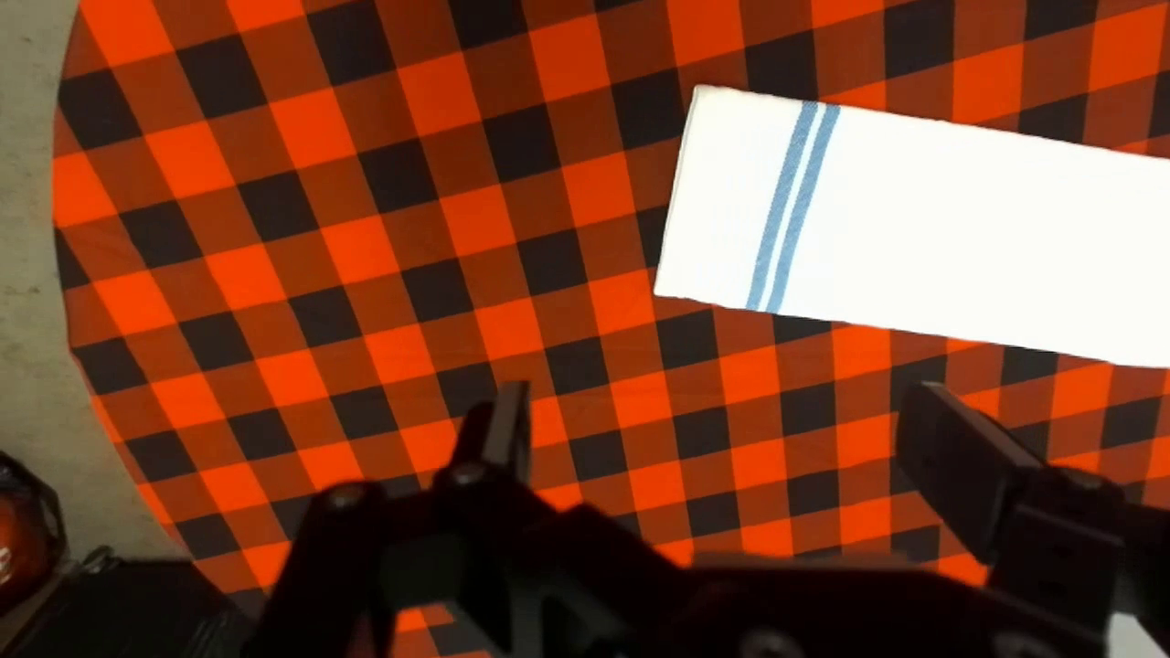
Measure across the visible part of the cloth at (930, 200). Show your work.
Physical size ≈ 14.2 cm
Edge pixels: (911, 331), (942, 122)
Size in pixels = √((942 - 911)² + (331 - 122)²) = 211 px
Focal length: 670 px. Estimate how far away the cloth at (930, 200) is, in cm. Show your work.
Depth = focal length × physical size / size in pixels = 670 × 14.2 / 211 = 45.1 cm
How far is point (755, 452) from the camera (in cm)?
51.9
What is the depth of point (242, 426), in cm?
50.6
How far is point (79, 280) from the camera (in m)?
0.455
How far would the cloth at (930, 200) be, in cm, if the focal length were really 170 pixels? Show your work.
Depth = focal length × physical size / size in pixels = 170 × 14.2 / 211 = 11.4 cm
